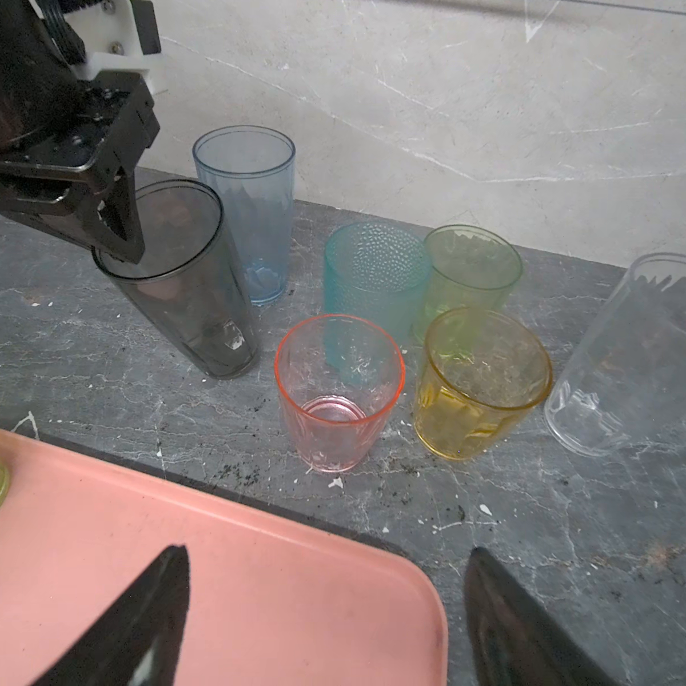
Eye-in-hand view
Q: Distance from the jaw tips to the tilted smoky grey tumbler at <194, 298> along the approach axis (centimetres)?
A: about 16.4 cm
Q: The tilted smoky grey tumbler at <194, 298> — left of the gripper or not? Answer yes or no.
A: yes
